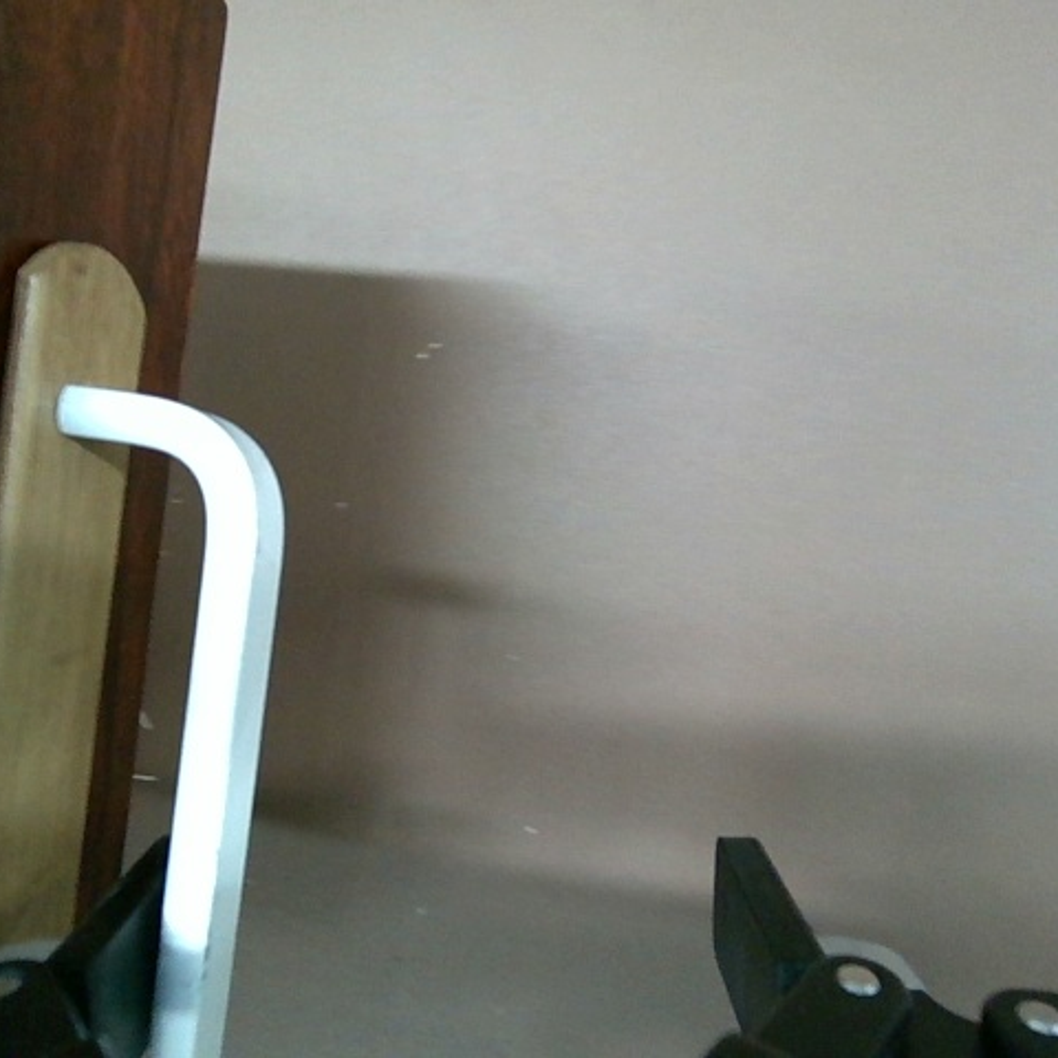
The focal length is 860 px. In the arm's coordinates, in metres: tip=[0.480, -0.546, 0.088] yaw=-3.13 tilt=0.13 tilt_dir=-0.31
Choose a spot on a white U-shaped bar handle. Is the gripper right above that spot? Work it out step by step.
White U-shaped bar handle: at (219, 728)
Spot straight below the gripper: (529, 727)
Gap right in the picture ~ -0.026 m
Gap up in the picture ~ 0.038 m
Picture right, in the arm's axes = (cos(yaw), sin(yaw)) = (cos(-3.13), sin(-3.13)) = (-1.000, -0.012)
Picture up, in the arm's axes = (-sin(yaw), cos(yaw)) = (0.012, -1.000)
Move = gap right * picture right + gap up * picture up = -0.026 * (-1.000, -0.012) + 0.038 * (0.012, -1.000) = (0.026, -0.038) m
New position = tip + move = (0.480, -0.546) + (0.026, -0.038) = (0.506, -0.584) m
Length of the move = sqrt(0.026**2 + (-0.038)**2) = 0.046 m
Lined up (within 0.02 m)? 0.046 >= 0.02, so no
